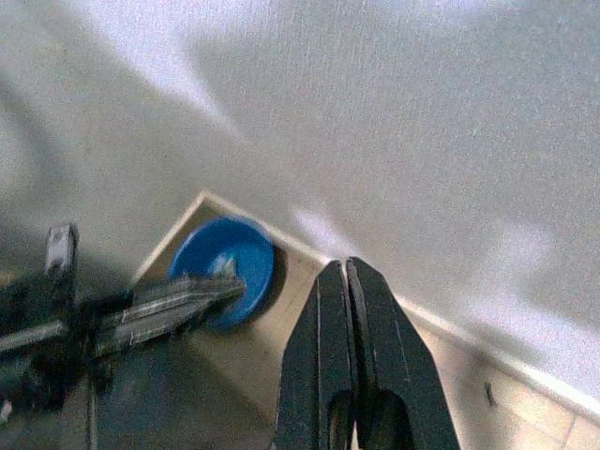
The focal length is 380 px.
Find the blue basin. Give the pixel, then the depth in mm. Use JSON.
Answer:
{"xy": [220, 266], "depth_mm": 963}

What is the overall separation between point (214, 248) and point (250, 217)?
14.3 cm

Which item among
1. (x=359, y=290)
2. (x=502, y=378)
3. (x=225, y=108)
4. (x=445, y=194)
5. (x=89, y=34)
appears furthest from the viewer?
(x=502, y=378)

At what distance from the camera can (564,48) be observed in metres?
0.167

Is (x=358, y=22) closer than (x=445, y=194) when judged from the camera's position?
Yes

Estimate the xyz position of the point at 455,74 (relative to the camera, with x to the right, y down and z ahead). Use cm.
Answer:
(8.8, -8.3, 21.3)

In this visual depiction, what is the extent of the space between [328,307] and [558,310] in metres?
0.386

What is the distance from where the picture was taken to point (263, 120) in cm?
40.8

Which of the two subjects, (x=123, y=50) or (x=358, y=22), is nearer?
(x=358, y=22)

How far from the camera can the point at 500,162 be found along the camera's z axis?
24.8cm

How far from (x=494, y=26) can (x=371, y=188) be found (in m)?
0.219

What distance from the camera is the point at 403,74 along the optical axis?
236mm

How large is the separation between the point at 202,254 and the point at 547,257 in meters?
0.797

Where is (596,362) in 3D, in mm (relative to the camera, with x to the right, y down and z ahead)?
(328, 156, 416)

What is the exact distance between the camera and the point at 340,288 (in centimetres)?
8.9

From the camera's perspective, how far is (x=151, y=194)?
894mm

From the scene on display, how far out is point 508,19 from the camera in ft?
0.563

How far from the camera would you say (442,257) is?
42.3 cm
